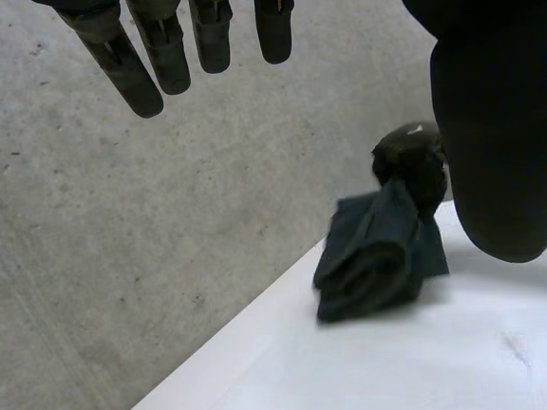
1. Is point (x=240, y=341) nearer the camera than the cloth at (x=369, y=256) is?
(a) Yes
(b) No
b
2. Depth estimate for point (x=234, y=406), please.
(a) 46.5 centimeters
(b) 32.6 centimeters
a
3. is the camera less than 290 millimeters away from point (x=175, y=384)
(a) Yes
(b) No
b
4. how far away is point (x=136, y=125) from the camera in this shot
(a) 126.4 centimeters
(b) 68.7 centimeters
b
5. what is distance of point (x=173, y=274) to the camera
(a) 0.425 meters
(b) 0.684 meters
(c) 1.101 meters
b
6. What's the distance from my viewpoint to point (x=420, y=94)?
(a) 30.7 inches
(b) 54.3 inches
b
